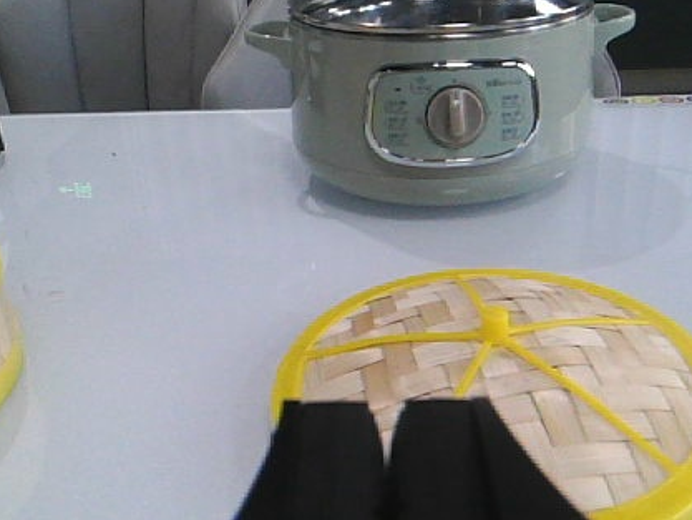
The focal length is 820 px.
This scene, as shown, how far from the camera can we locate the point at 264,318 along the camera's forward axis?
0.499 meters

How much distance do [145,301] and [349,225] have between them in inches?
6.40

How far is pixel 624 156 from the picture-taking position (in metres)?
0.703

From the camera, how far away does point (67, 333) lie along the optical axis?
49.9 cm

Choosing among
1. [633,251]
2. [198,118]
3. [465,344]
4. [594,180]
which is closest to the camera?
[465,344]

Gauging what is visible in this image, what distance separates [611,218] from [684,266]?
8.1cm

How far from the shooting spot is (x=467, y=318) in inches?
16.30

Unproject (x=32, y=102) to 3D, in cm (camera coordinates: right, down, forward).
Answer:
(-57.2, -28.9, 152.0)

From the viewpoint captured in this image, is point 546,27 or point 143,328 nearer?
point 143,328

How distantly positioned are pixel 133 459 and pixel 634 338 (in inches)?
9.92

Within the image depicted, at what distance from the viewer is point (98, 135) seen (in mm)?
825

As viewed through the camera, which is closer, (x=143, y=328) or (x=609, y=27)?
(x=143, y=328)

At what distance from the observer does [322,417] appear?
0.372ft

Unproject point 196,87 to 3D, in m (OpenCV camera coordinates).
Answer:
(-0.266, -0.308, 1.465)

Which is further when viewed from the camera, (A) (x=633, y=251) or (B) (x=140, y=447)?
(A) (x=633, y=251)

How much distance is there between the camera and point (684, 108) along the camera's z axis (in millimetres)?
809

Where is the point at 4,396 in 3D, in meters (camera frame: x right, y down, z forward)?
(-0.176, 0.070, 0.434)

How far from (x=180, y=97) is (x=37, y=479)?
1202mm

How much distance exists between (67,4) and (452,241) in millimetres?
1185

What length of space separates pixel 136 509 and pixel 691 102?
0.697 meters

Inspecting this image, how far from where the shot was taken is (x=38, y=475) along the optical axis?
1.275 ft

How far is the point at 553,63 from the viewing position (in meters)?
0.567

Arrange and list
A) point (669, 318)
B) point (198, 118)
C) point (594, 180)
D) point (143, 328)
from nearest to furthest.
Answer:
point (669, 318), point (143, 328), point (594, 180), point (198, 118)
